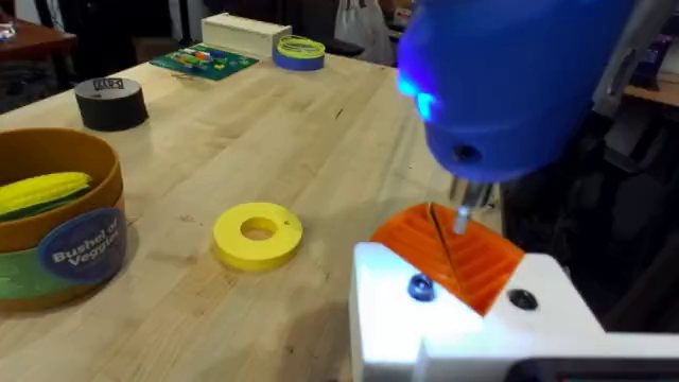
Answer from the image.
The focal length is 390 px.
the surface at <199, 89> camera distance: 706 mm.
camera-to-black tape roll at <111, 103> distance: 530 mm.
the bucket at <58, 229> z distance from camera: 266 mm.
